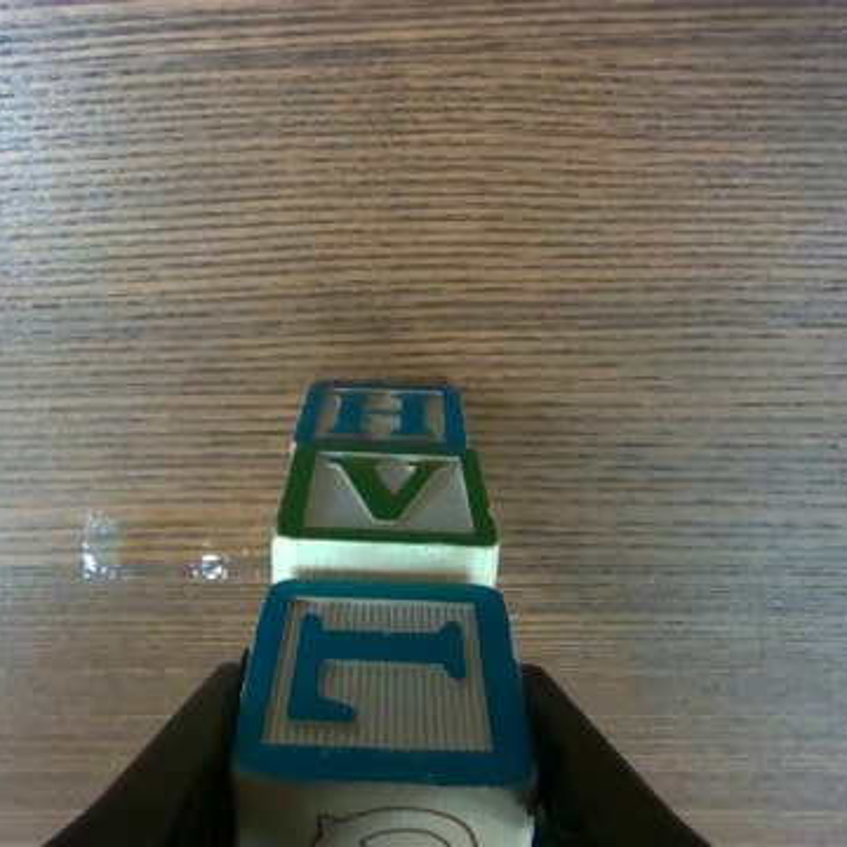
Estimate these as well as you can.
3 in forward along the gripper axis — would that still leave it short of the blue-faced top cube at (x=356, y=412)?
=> no
